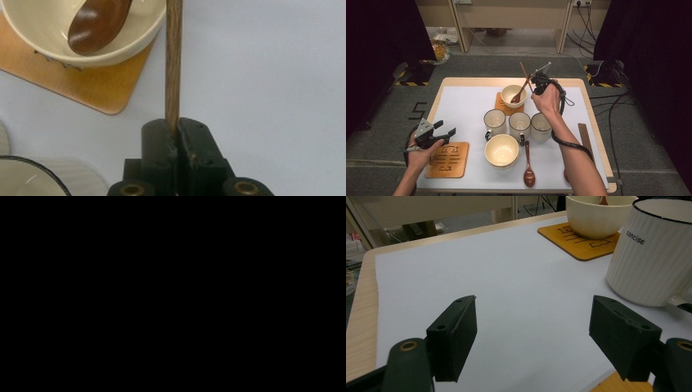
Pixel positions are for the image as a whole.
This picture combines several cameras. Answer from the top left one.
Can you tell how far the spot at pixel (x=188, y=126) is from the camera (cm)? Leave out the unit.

10.6

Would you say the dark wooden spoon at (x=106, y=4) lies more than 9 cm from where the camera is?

Yes.

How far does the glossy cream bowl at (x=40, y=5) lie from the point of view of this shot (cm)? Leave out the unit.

22.1

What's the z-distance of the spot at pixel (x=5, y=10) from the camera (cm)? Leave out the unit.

18.4

